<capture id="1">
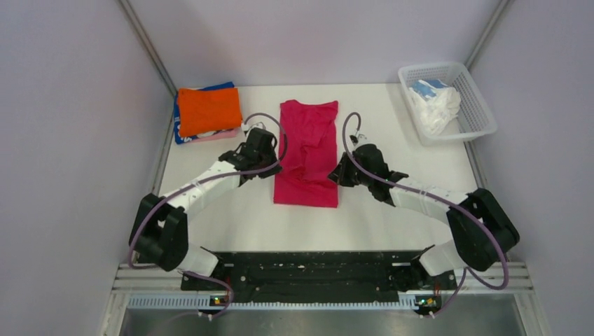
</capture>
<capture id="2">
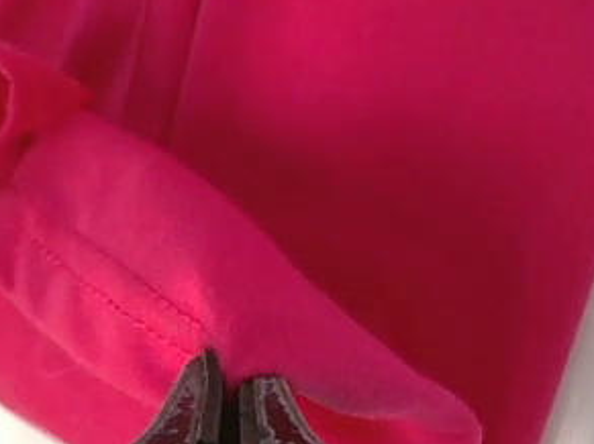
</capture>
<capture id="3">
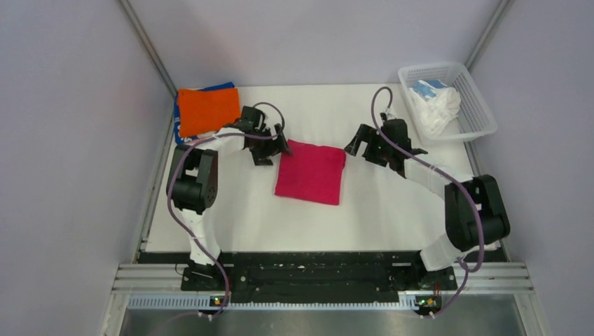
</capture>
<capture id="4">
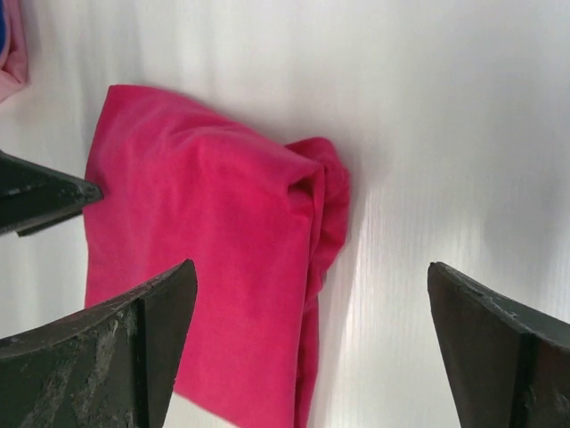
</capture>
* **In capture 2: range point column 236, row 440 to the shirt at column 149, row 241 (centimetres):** 6.4
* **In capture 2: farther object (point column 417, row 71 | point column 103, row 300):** point column 417, row 71
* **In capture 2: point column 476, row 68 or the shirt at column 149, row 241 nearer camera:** shirt at column 149, row 241
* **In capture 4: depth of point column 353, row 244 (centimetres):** 22.6
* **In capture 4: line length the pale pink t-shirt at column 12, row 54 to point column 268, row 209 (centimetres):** 39.8
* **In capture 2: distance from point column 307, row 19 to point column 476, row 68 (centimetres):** 4.7
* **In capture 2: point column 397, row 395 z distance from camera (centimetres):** 16.5
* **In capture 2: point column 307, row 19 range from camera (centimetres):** 22.3
